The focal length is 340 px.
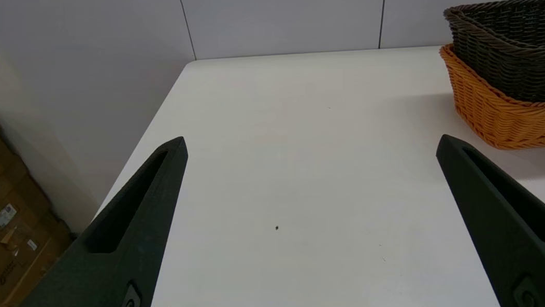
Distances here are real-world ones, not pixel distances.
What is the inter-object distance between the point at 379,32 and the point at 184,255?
0.57m

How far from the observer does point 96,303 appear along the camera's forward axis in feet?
0.21

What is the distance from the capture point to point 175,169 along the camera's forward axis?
107 millimetres

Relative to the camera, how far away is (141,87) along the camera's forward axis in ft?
2.49

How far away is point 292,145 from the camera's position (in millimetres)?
471

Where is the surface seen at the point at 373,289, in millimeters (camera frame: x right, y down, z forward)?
(93, 125, 299)

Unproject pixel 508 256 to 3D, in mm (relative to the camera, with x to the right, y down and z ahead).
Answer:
(59, 26, 79)

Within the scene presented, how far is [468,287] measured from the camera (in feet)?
0.95

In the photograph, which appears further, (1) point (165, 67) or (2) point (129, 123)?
(2) point (129, 123)

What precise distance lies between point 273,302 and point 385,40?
58.4 centimetres

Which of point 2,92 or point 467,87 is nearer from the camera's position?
point 467,87

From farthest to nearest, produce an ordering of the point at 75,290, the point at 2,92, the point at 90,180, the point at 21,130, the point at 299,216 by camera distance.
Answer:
1. the point at 90,180
2. the point at 21,130
3. the point at 2,92
4. the point at 299,216
5. the point at 75,290

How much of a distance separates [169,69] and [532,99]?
2.122ft

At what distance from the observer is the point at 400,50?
2.245 feet

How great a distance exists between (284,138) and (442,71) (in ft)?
1.12

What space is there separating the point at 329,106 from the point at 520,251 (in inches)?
18.88

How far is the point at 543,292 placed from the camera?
0.222ft

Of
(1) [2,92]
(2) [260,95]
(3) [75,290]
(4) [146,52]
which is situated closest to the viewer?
(3) [75,290]

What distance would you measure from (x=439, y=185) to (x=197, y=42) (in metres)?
0.54

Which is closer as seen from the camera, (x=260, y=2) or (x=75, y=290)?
(x=75, y=290)

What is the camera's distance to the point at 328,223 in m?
0.36

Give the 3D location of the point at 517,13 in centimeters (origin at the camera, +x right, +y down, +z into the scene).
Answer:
(35.5, -20.3, 46.2)

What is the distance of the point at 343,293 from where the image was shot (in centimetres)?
29.8
